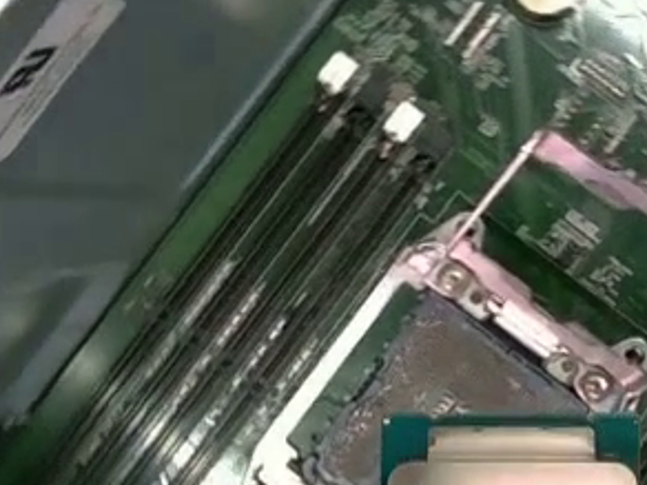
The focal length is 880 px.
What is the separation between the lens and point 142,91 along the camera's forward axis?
0.167m

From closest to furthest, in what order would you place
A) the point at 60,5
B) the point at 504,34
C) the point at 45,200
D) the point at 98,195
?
the point at 60,5 → the point at 45,200 → the point at 98,195 → the point at 504,34

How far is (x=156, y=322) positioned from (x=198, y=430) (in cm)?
3.1

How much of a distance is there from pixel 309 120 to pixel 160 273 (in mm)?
56

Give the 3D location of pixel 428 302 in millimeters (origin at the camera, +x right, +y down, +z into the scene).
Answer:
(28, 16, 231)

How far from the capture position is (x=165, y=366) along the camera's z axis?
0.789 feet

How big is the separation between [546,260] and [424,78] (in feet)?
0.193

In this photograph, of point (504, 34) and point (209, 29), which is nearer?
point (209, 29)

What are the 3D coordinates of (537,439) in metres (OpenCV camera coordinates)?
(0.037, 0.035, 0.153)

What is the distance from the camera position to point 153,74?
166mm

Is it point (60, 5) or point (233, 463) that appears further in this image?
point (233, 463)

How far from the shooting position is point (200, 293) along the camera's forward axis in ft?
0.792

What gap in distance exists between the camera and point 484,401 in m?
0.231

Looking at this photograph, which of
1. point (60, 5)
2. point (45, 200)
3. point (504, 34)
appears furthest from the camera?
point (504, 34)

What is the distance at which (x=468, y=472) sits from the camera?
0.151 metres

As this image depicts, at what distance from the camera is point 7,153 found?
14.0 cm

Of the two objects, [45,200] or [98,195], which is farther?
[98,195]

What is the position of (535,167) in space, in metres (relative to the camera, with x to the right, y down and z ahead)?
(0.057, -0.020, 0.230)

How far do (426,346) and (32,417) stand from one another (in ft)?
0.346

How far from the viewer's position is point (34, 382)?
0.805 feet

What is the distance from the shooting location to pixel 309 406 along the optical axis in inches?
9.38

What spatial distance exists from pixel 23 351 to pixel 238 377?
5.3cm

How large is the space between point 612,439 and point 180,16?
0.107 metres
